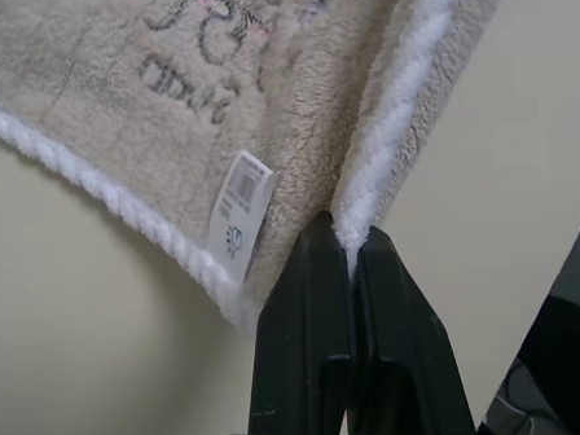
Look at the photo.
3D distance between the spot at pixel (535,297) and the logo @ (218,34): 16.2 centimeters
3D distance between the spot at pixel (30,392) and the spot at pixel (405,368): 18.9 centimeters
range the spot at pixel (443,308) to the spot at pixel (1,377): 18.4 centimeters
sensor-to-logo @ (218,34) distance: 18.0 centimeters
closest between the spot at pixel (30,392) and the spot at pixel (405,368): the spot at pixel (405,368)
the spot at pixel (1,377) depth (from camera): 21.3 centimeters
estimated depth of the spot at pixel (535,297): 20.9 centimeters
